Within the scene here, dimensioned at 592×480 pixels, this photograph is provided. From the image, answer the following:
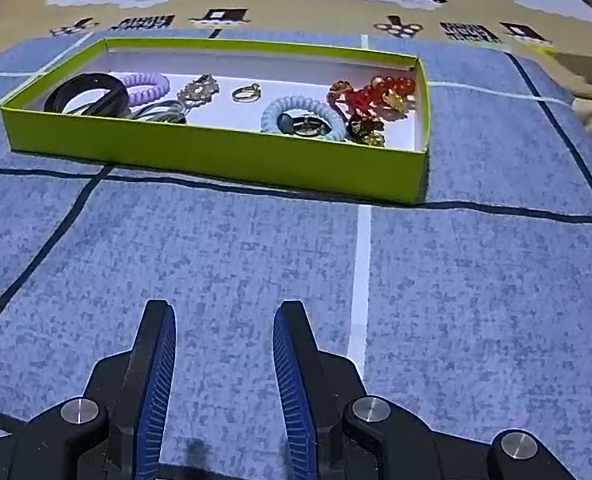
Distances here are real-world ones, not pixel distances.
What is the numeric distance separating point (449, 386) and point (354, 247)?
0.086 metres

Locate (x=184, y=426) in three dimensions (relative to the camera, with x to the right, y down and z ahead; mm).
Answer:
(-38, 67, 164)

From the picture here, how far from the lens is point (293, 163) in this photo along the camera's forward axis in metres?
0.263

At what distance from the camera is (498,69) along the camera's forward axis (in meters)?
0.424

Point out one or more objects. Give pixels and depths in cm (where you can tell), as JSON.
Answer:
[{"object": "black band", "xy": [85, 93]}, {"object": "ring", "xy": [246, 93]}, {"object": "light-blue coil tie", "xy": [298, 117]}, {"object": "lime-green shallow box", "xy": [224, 145], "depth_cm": 26.4}, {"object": "purple coil tie", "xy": [142, 88]}, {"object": "brooch", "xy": [201, 88], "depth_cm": 36.4}]

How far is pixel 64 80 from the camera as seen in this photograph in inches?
13.83

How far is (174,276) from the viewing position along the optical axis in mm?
221

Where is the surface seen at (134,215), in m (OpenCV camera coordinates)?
(-0.085, -0.012, 0.250)

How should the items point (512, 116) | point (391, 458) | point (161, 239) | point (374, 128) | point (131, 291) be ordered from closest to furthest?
1. point (391, 458)
2. point (131, 291)
3. point (161, 239)
4. point (374, 128)
5. point (512, 116)

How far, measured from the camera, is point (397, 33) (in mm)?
716

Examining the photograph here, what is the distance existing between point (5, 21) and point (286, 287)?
944mm

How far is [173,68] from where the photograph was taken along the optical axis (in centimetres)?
39.7

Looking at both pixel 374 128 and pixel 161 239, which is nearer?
pixel 161 239

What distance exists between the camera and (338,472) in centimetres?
7.2

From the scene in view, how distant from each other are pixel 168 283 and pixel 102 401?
0.139m

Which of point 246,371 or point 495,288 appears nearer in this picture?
point 246,371

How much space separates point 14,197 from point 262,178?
0.491ft

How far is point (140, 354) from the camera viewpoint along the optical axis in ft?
0.308
